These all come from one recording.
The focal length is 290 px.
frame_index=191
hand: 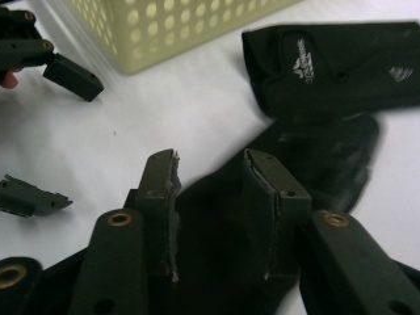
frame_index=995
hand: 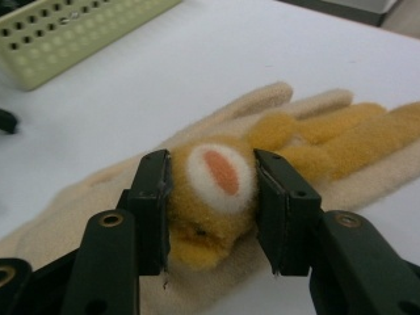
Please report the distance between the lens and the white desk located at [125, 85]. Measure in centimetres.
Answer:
~30.9 cm
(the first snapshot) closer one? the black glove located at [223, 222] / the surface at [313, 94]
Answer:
The black glove located at [223, 222]
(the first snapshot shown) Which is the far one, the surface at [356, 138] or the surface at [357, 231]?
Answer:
The surface at [356, 138]
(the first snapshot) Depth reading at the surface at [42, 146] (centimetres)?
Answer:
~20.1 cm
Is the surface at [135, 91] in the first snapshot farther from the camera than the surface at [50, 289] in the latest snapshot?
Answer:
Yes
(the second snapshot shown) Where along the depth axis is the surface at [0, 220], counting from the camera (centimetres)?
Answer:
~21.4 cm
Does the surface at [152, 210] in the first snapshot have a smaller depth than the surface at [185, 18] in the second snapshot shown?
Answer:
Yes
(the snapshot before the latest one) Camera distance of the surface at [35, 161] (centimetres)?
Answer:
~19.4 cm
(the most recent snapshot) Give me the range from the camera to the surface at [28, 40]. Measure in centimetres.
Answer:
~28.7 cm
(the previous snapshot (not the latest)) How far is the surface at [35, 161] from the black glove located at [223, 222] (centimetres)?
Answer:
~14.0 cm
